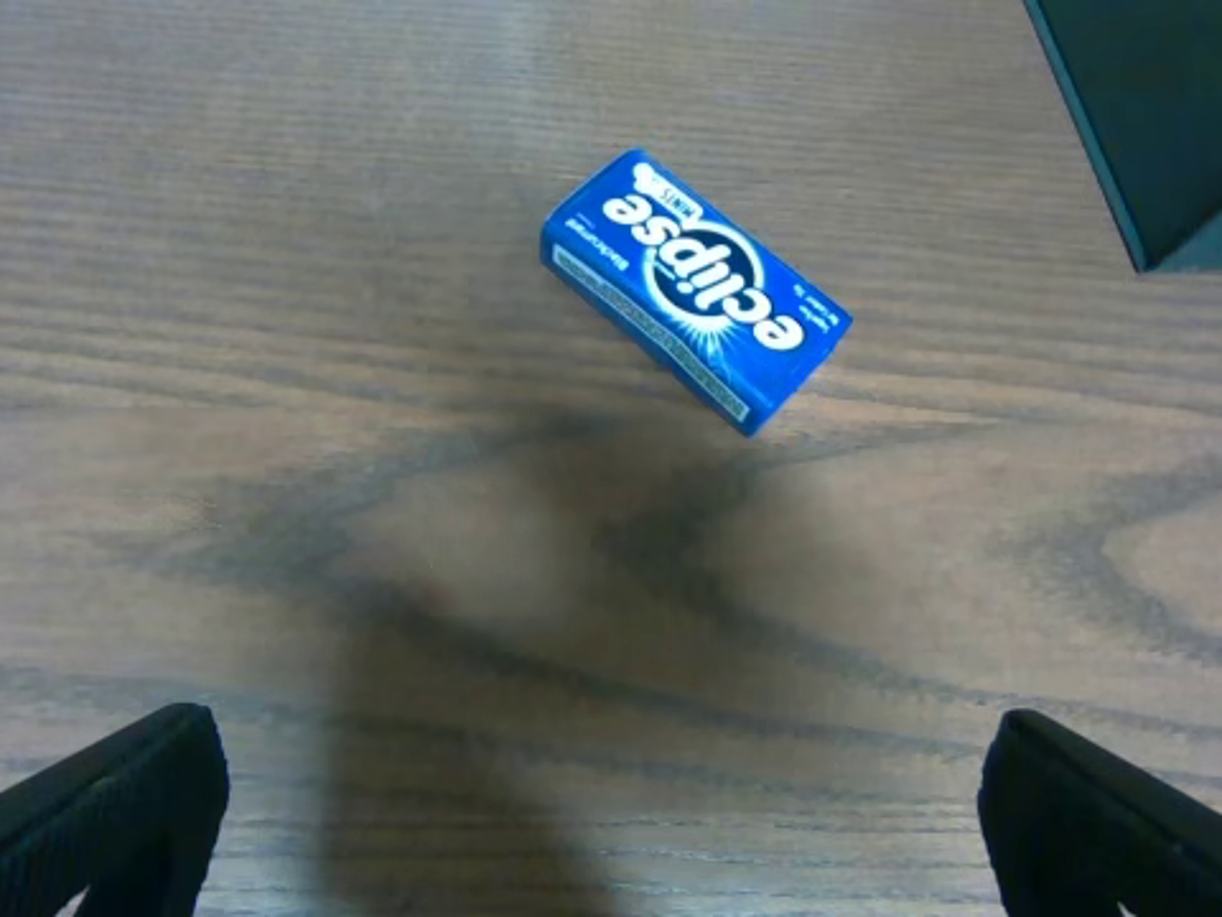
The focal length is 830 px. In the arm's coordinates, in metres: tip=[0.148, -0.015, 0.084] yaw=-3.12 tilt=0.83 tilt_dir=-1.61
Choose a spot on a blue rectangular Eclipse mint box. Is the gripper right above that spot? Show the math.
Blue rectangular Eclipse mint box: pixel (678, 276)
Going straight down, the gripper lands at: (560, 767)
Gap right in the picture ≈ 0.027 m
Gap up in the picture ≈ 0.116 m
Picture right, in the arm's axes = (cos(yaw), sin(yaw)) = (cos(-3.12), sin(-3.12)) = (-1.000, -0.022)
Picture up, in the arm's axes = (-sin(yaw), cos(yaw)) = (0.022, -1.000)
Move = gap right × picture right + gap up × picture up = 0.027 × (-1.000, -0.022) + 0.116 × (0.022, -1.000) = (-0.024, -0.117) m
Goal = tip + move = (0.148, -0.015) + (-0.024, -0.117) = (0.124, -0.132) m
Distance to move = √((-0.024)² + (-0.117)²) = 0.119 m
Lined up (within 0.02 m)? 0.119 ≥ 0.02, so no
